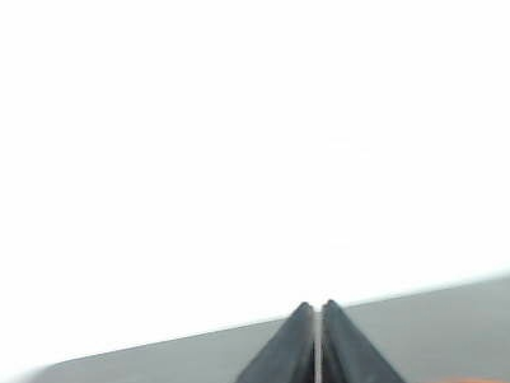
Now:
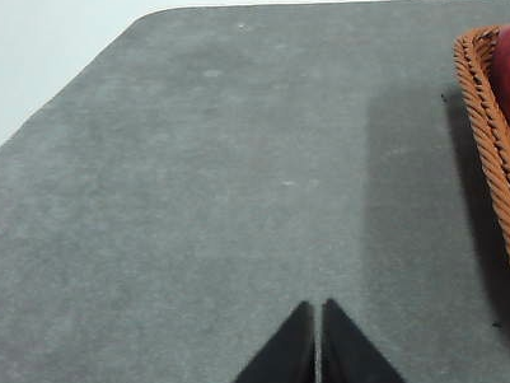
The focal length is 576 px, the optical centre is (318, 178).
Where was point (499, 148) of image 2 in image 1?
out of view
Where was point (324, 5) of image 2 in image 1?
[192, 341]
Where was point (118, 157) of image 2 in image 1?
out of view
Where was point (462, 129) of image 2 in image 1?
out of view
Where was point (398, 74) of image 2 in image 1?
out of view
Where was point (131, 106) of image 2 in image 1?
out of view
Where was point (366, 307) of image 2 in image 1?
out of view
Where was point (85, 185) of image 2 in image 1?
out of view
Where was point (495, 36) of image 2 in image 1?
out of view
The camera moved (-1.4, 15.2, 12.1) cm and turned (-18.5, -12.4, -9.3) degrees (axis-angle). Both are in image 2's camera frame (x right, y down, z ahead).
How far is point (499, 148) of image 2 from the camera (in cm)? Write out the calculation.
In image 1: out of view, so can't triangulate
Depth ≈ 28.9 cm
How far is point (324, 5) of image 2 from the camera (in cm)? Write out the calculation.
In image 1: (192, 341)
Lens distortion: small
With the camera's turn undone = (192, 341) rotated by (18.5, 12.4, 9.3) degrees = (313, 138)
Shift in y = 138 - 5 = 133 px
Pixels from centre = 138 - 178 = -40 px
Depth = (focal length * move down - pixels from centre * move ahead) / shift = (576 * 15.2 - (-40) * 12.1) / 133 = (8755.2 - (-484)) / 133 = 9239.2 / 133 = 69.5 cm
